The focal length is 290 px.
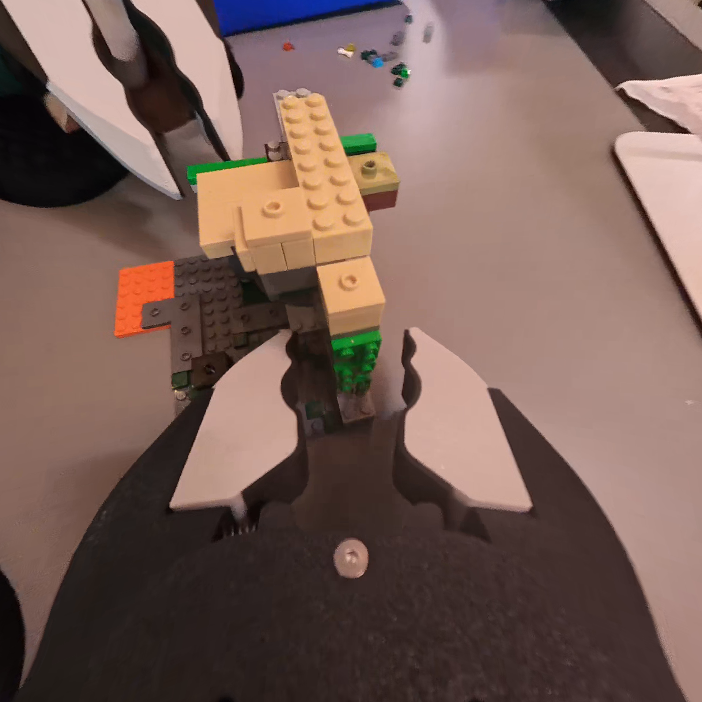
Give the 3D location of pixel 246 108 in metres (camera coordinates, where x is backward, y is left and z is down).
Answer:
(-0.262, 0.093, -0.217)

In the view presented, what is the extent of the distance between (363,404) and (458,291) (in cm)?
10.2

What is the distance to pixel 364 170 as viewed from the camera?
0.095 metres

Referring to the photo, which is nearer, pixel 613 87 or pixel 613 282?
pixel 613 282

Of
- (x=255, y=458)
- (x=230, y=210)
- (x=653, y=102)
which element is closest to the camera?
(x=255, y=458)

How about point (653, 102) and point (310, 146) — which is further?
point (653, 102)

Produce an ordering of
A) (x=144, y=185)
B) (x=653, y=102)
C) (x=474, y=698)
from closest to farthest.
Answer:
1. (x=474, y=698)
2. (x=144, y=185)
3. (x=653, y=102)

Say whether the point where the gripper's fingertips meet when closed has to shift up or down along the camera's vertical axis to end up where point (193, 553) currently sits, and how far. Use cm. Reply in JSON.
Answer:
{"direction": "down", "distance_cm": 4.3}

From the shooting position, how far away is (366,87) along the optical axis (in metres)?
0.281

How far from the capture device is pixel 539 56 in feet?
1.023

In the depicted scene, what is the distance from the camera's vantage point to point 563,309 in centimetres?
18.4

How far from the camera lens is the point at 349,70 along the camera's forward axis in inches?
11.50

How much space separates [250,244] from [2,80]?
29.8 cm

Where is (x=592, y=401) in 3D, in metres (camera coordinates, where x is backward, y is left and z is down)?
(-0.160, -0.131, 0.027)

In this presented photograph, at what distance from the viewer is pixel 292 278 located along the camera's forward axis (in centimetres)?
8.7

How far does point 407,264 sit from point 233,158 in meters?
0.114

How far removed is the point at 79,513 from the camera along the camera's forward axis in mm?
133

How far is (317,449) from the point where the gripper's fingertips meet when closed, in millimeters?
60

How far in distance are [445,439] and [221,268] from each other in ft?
0.558

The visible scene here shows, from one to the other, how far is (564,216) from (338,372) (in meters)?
0.220

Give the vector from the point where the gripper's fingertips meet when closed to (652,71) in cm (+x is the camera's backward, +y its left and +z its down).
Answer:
(-16.0, -31.1, -27.9)

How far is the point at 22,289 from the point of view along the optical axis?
0.180 m

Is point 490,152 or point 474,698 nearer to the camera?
point 474,698

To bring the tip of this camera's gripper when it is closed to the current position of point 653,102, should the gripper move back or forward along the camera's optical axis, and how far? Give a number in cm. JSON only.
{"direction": "forward", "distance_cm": 12.7}

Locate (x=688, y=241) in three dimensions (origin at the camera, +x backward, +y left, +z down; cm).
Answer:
(-20.3, -23.3, -7.5)

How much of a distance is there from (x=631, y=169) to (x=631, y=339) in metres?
0.158

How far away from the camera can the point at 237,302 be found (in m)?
0.175
